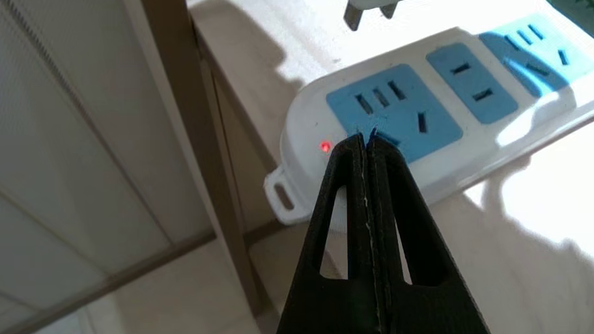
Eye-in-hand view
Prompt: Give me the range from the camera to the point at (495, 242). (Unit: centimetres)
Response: 17.4

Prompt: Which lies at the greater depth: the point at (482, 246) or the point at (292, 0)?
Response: point at (292, 0)

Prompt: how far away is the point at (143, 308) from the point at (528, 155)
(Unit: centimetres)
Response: 86.6

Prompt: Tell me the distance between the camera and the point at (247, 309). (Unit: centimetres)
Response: 89.0

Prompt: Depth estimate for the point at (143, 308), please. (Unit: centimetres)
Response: 87.9

